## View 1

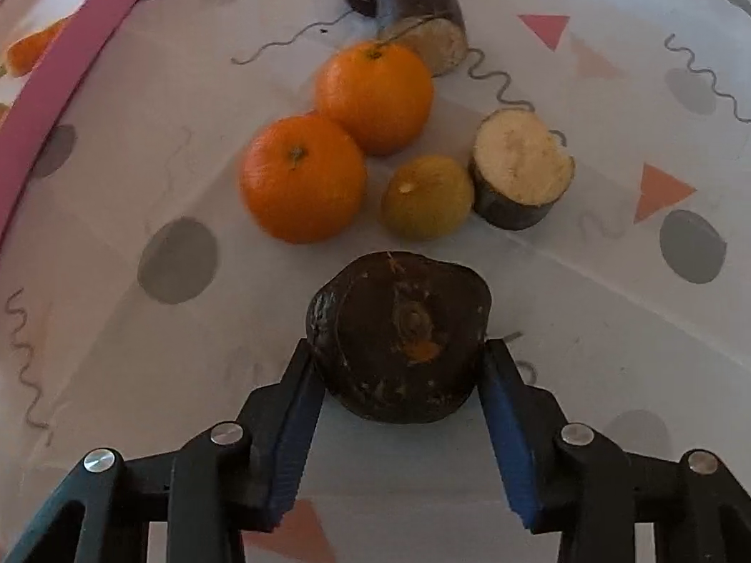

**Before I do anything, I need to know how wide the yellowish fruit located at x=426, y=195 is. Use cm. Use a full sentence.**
Width-wise, the yellowish fruit located at x=426, y=195 comes in at 2.8 centimeters.

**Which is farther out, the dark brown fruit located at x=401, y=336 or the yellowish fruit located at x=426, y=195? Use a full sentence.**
Measured from the camera, the farther of the dark brown fruit located at x=401, y=336 and the yellowish fruit located at x=426, y=195 is the yellowish fruit.

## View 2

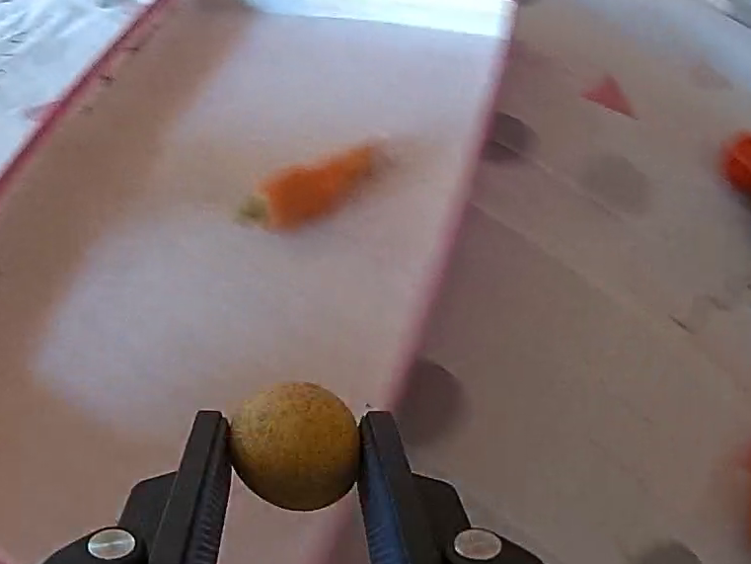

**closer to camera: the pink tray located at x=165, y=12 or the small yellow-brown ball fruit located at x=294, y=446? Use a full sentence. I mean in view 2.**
Between the pink tray located at x=165, y=12 and the small yellow-brown ball fruit located at x=294, y=446, the one closer to the camera is the small yellow-brown ball fruit.

